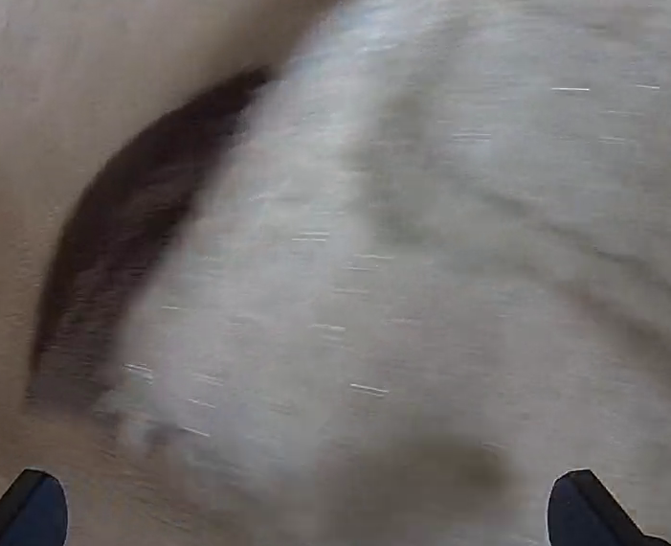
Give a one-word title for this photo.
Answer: Blur
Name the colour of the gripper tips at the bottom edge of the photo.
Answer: Dark blue and black
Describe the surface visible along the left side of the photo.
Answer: It is a plain, blurry beige or tan surface.
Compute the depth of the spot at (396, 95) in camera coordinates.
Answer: 12.9 centimeters
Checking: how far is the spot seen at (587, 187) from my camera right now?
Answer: 11.6 centimeters
